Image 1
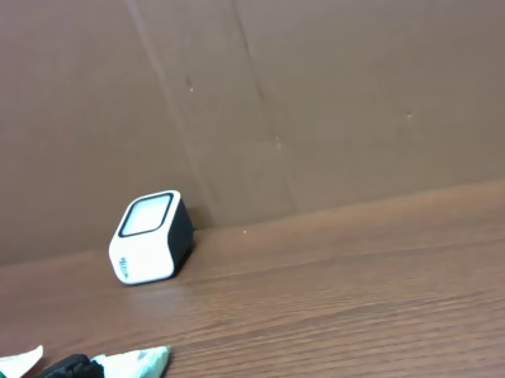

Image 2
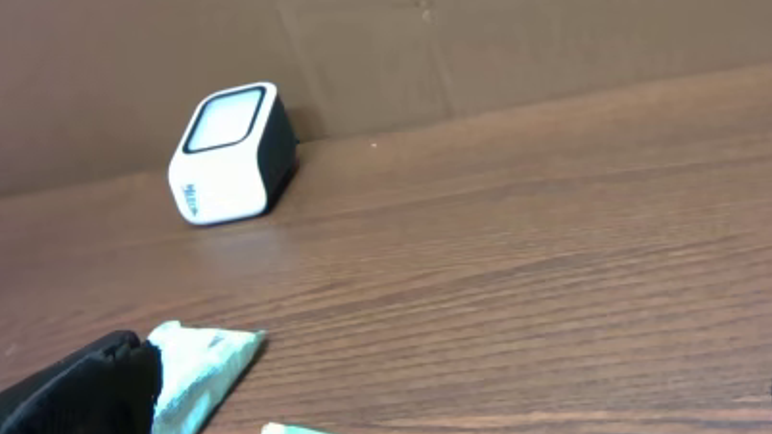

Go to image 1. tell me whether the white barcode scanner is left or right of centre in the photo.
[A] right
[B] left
[B]
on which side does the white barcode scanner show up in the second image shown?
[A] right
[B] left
[B]
